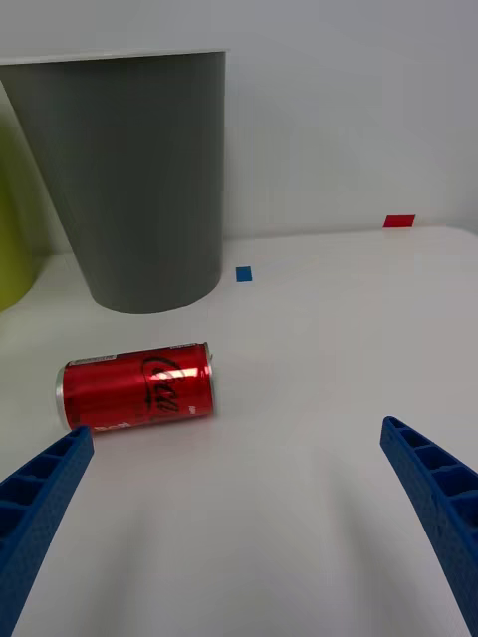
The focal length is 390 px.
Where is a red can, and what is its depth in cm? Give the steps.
Location: (135, 385)
Edge pixels: (56, 401), (212, 378)
Size in pixels = √((212 − 56)² + (401 − 378)²) = 158 px
Real size ≈ 10.3 cm
Depth = focal length × real size ÷ size in pixels = 390 × 10.3 ÷ 158 = 25.4 cm
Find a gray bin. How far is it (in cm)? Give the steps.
Location: (133, 175)
Edge pixels: (112, 58), (124, 312)
Size in pixels = √((124 − 112)² + (312 − 58)²) = 254 px
Real size ≈ 23.1 cm
Depth = focal length × real size ÷ size in pixels = 390 × 23.1 ÷ 254 = 35.5 cm
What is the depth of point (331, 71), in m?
0.447
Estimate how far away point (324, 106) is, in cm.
46.9
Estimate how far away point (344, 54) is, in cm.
43.8
